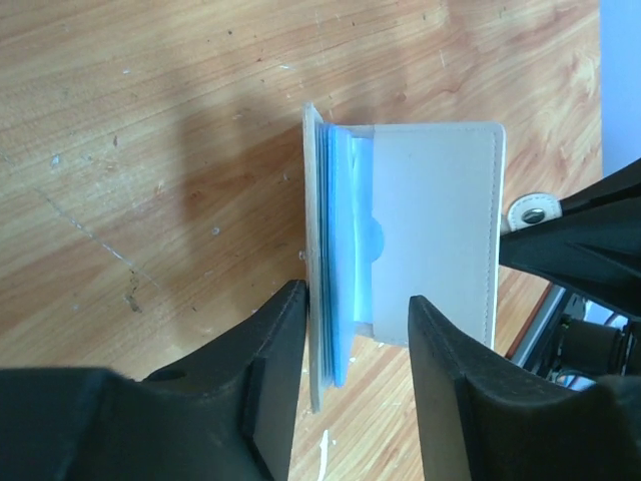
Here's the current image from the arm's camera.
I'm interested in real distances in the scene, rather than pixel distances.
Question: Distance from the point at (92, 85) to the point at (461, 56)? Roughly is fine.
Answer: 23 centimetres.

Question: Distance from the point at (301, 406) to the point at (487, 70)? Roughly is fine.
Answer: 26 centimetres.

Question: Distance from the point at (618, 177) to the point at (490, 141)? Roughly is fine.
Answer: 7 centimetres.

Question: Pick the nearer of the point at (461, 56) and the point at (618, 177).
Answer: The point at (618, 177).

